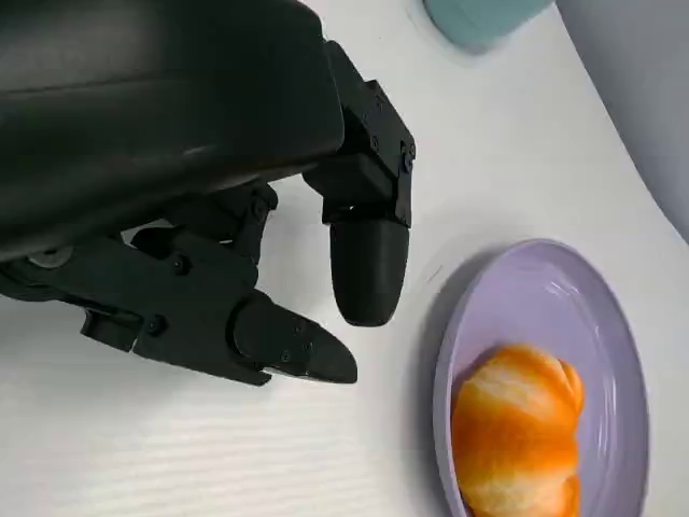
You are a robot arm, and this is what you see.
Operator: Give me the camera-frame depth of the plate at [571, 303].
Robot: About 30.3 cm.
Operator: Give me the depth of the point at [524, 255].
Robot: About 26.5 cm.
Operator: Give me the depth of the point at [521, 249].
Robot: About 25.4 cm.
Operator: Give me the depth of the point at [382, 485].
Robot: About 20.2 cm.
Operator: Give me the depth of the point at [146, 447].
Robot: About 15.2 cm.
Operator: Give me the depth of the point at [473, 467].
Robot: About 20.1 cm.
